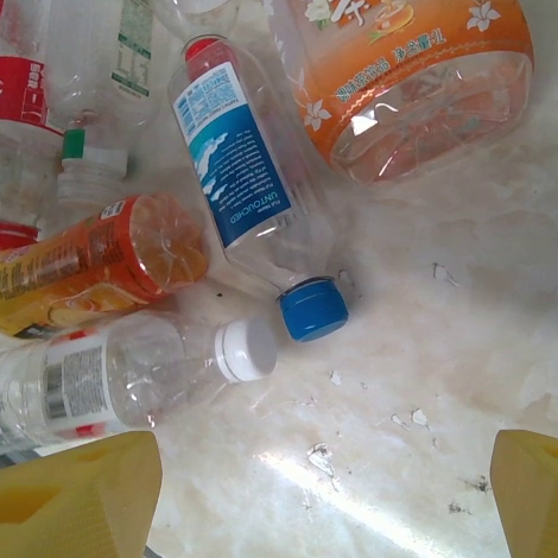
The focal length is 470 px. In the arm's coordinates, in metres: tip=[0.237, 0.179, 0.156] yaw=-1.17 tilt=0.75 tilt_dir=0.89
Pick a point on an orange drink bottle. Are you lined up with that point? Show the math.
Orange drink bottle: at (93, 264)
Going straight down, the gripper lands at: (446, 404)
Gap right in the image ~ -0.171 m
Gap up in the image ~ 0.073 m
Image right, in the arm's axes = (cos(yaw), sin(yaw)) = (cos(-1.17), sin(-1.17)) = (0.390, -0.921)
Image up, in the arm's axes = (-sin(yaw), cos(yaw)) = (0.921, 0.390)
Move = gap right * image right + gap up * image up = -0.171 * (0.390, -0.921) + 0.073 * (0.921, 0.390) = (0.001, 0.186) m
Target = tip + move = (0.237, 0.179) + (0.001, 0.186) = (0.238, 0.365) m
Length of the move = sqrt(0.001**2 + 0.186**2) = 0.186 m
Lined up (within 0.02 m)? 0.186 >= 0.02, so no
